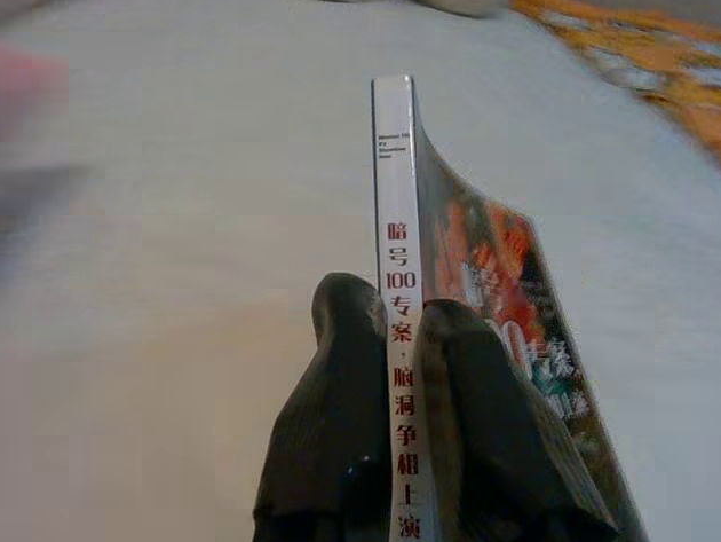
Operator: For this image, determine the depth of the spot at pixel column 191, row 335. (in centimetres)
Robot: Looking through the camera, the spot at pixel column 191, row 335 is about 23.1 centimetres away.
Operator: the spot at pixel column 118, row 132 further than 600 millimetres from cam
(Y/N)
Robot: N
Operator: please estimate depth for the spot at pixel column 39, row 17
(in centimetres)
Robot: In camera coordinates, the spot at pixel column 39, row 17 has a depth of 51.5 centimetres.
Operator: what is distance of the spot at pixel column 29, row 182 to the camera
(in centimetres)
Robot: The depth of the spot at pixel column 29, row 182 is 30.1 centimetres.
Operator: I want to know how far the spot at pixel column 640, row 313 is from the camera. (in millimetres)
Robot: The camera sees the spot at pixel column 640, row 313 at a depth of 312 millimetres.
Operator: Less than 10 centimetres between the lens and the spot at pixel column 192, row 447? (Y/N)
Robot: N
